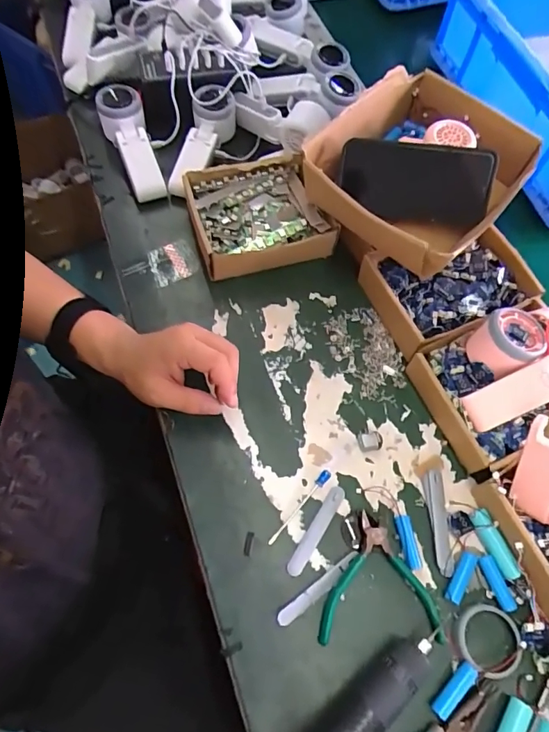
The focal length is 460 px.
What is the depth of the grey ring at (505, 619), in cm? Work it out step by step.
Opposite edges: (490, 604), (490, 680)
Physical size: about 6.9 cm
Apparent size = 680 - 604 = 76 px
Depth = focal length * physical size / apparent size = 460 * 6.9 / 76 = 41.8 cm
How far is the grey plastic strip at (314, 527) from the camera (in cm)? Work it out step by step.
Opposite edges: (340, 487), (291, 575)
Physical size: about 10.0 cm
Apparent size = sqrt((340 - 291)^2 + (575 - 487)^2) = 101 px
Depth = focal length * physical size / apparent size = 460 * 10.0 / 101 = 45.5 cm
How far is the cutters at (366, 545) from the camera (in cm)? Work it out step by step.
Opposite edges: (363, 510), (442, 642)
Physical size: about 14.4 cm
Apparent size = sqrt((442 - 363)^2 + (642 - 510)^2) = 154 px
Depth = focal length * physical size / apparent size = 460 * 14.4 / 154 = 43.0 cm
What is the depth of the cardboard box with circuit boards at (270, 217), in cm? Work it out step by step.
Opposite edges: (200, 255), (338, 225)
Physical size: about 17.8 cm
Apparent size = sqrt((338 - 200)^2 + (255 - 225)^2) = 141 px
Depth = focal length * physical size / apparent size = 460 * 17.8 / 141 = 58.1 cm
